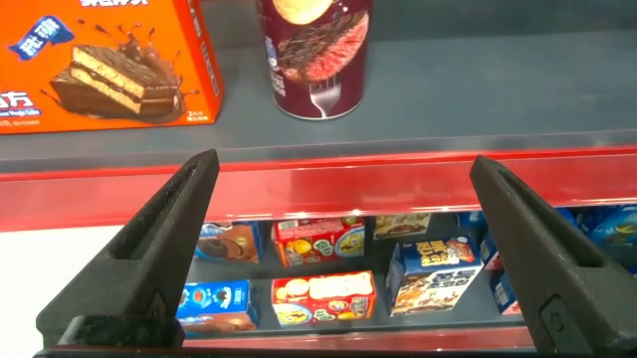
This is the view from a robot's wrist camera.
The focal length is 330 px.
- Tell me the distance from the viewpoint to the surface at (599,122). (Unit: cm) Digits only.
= 20.8
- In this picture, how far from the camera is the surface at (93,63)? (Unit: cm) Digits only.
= 18.9
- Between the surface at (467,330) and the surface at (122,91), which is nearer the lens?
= surface at (122,91)
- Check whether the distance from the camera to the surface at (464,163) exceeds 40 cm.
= no
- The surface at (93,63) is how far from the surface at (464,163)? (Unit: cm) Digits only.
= 23.2
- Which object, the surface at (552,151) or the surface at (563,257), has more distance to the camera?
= surface at (552,151)
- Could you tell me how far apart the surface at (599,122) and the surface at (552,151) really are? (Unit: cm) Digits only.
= 3.9
